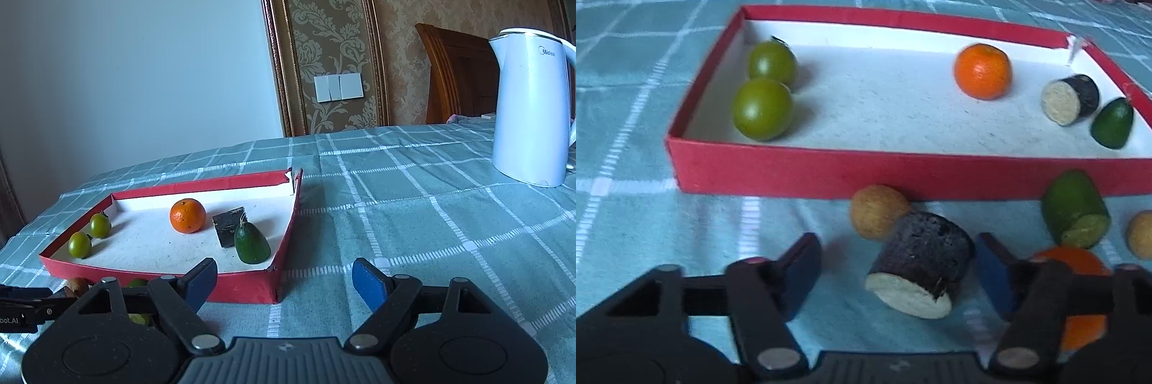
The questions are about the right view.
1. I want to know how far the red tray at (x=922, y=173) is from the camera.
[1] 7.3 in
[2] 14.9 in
[1] 7.3 in
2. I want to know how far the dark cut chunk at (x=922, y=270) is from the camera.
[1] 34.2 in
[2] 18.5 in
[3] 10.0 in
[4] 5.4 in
[4] 5.4 in
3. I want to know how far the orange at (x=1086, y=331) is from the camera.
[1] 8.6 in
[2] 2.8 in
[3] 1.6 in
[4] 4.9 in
[4] 4.9 in
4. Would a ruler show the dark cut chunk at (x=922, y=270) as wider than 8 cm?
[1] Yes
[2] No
[2] No
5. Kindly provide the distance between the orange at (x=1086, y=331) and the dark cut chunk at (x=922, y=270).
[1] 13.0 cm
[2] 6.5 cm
[2] 6.5 cm
